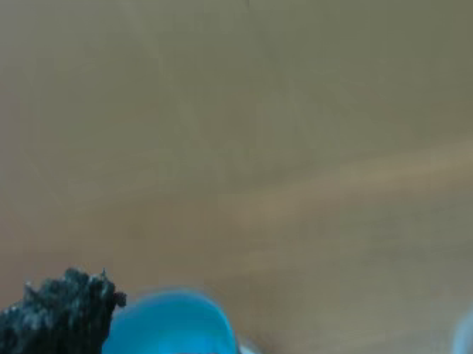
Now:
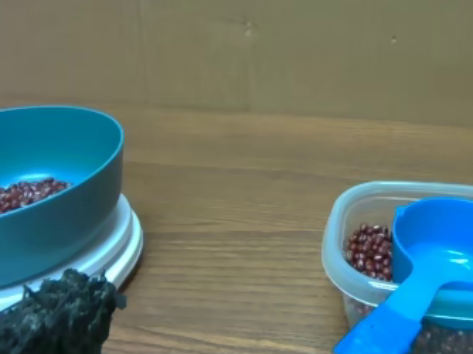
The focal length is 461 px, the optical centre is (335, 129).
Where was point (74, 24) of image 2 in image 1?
[127, 141]
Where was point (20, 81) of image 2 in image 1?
[101, 198]
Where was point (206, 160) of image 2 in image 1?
[298, 254]
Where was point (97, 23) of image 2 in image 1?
[146, 133]
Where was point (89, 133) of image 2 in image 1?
[196, 313]
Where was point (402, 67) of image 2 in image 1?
[460, 87]
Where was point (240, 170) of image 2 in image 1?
[334, 260]
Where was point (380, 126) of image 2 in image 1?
[453, 151]
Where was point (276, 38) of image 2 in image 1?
[321, 98]
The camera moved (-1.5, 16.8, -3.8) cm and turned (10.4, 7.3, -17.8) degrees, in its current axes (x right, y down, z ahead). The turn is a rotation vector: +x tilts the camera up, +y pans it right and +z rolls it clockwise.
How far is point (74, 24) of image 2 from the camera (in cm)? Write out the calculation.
Same point in image 1: (127, 141)
Lens distortion: small
Without the rotation = (127, 141) rotated by (-10.4, -7.3, 17.8) degrees = (44, 149)
Shift in y = 149 - 24 = 125 px
Pixels from centre = 149 - 129 = 20 px
Depth = (focal length * move down - pixels from centre * move ahead) / shift = (461 * 16.8 - 20 * (-3.8)) / 125 = (7744.8 - (-76)) / 125 = 7820.8 / 125 = 62.6 cm
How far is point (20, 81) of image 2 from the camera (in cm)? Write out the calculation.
Same point in image 1: (101, 198)
Lens distortion: small
Without the rotation = (101, 198) rotated by (-10.4, -7.3, 17.8) degrees = (-12, 200)
Shift in y = 200 - 81 = 119 px
Pixels from centre = 200 - 129 = 71 px
Depth = (focal length * move down - pixels from centre * move ahead) / shift = (461 * 16.8 - 71 * (-3.8)) / 119 = (7744.8 - (-269.8)) / 119 = 8014.6 / 119 = 67.3 cm
